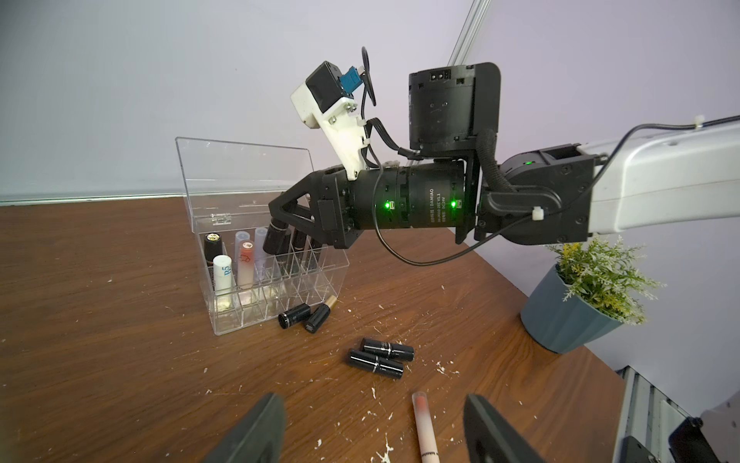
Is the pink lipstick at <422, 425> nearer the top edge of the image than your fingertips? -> nope
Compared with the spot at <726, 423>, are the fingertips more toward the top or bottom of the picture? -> top
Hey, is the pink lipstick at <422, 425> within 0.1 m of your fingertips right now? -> nope
